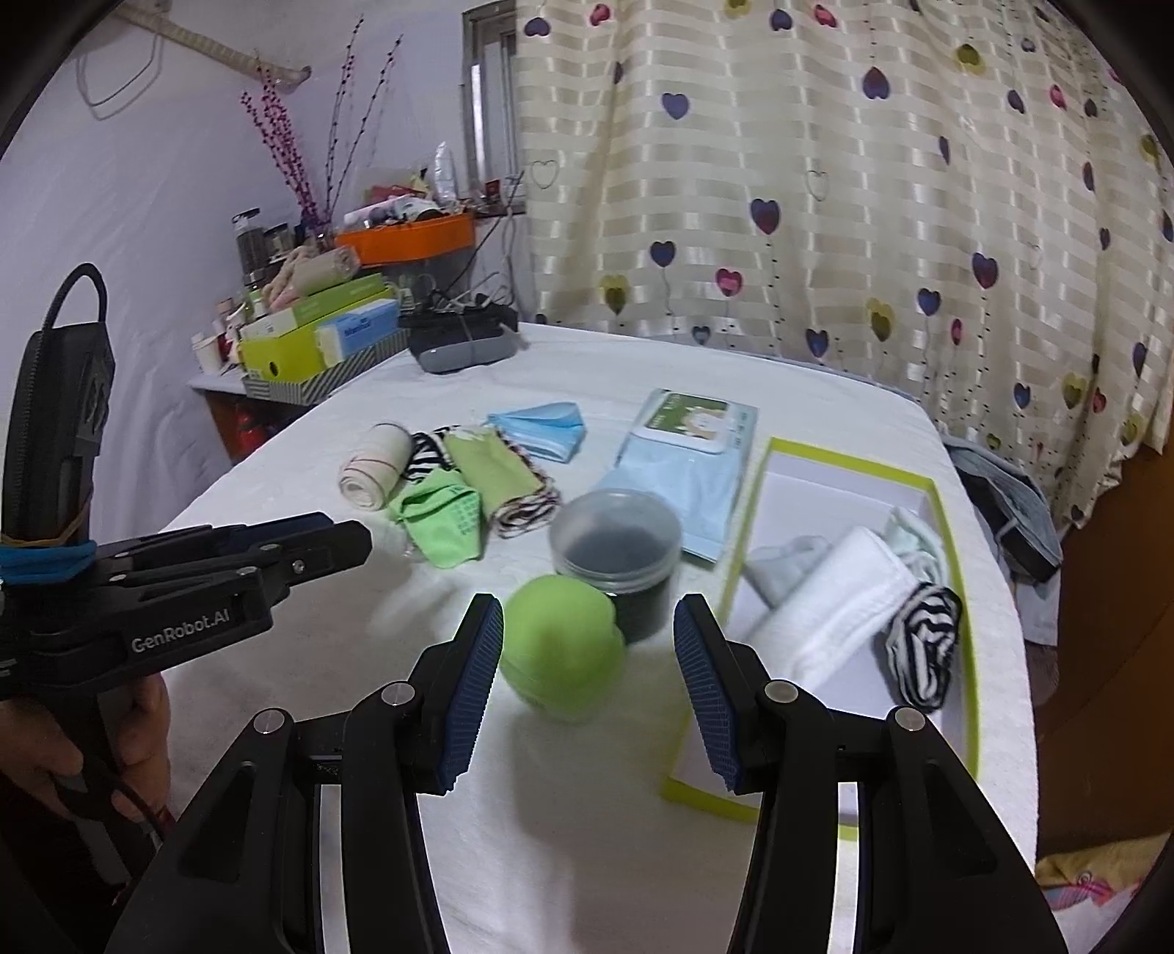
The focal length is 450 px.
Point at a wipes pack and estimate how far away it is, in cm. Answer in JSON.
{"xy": [687, 448], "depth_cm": 27.4}
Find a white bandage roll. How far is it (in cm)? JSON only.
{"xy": [373, 468], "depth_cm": 32.9}
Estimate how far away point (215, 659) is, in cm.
21.8
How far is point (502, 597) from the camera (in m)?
0.271
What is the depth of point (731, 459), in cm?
27.0
